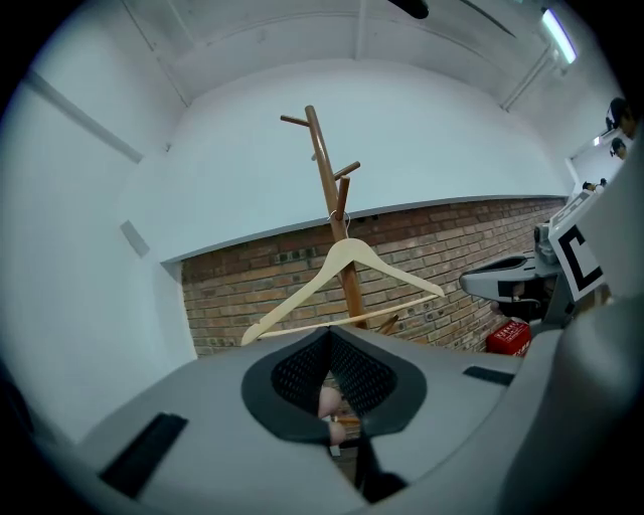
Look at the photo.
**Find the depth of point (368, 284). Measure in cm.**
Close to 72.0 cm.

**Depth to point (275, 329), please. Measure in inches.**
I'd say 28.1 in.

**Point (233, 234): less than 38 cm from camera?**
no

